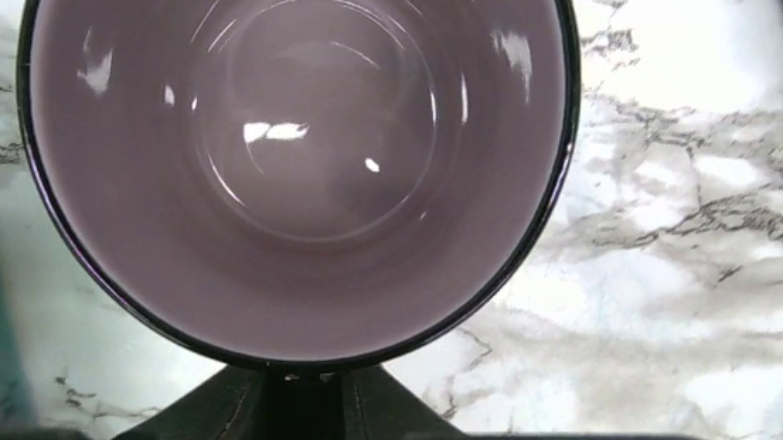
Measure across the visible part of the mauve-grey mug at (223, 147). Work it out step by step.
Actual size ≈ 9.0 cm
Opposite edges: (26, 147), (571, 147)
Size in pixels = 571 - 26 = 545 px
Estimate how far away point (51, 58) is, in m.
0.092
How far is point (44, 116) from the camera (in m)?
0.091
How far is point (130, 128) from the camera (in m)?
0.115
